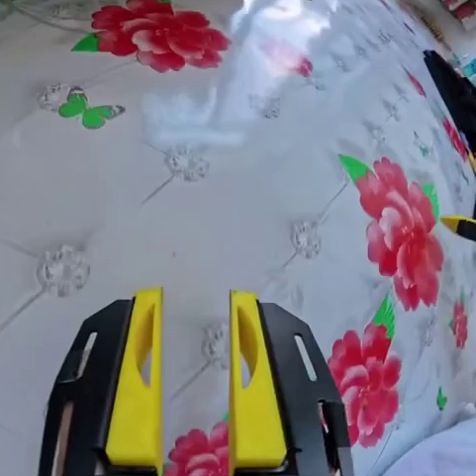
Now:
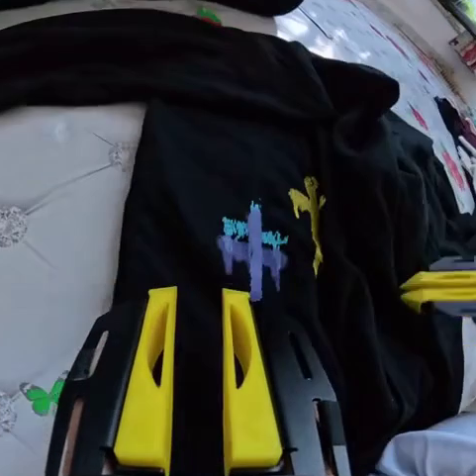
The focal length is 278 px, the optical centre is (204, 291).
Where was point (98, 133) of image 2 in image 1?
[18, 240]
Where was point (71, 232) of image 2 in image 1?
[25, 394]
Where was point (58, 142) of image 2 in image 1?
out of view
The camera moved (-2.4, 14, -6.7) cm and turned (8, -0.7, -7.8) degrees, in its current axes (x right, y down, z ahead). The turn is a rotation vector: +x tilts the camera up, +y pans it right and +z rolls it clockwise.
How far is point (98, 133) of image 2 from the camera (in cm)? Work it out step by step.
In image 1: (18, 240)
Lens distortion: too large to triangulate
Estimated depth ≈ 26.4 cm
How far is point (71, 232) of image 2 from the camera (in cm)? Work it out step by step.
In image 1: (25, 394)
Lens distortion: too large to triangulate
Estimated depth ≈ 23.9 cm
